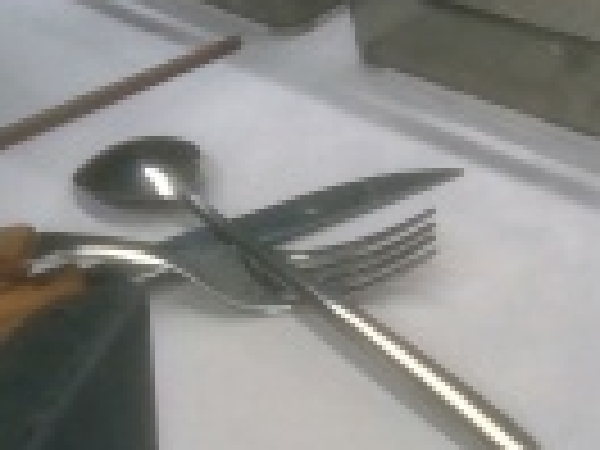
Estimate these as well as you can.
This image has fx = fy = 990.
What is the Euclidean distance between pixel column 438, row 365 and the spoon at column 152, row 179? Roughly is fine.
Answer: 12 cm.
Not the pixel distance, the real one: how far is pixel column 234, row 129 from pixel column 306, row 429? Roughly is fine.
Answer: 13 cm.
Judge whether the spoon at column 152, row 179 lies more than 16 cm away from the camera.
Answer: Yes.
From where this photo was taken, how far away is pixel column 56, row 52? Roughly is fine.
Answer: 39 cm.
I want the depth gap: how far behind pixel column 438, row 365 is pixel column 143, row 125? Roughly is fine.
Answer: 12 cm.
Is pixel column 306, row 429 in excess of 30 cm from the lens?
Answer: No.
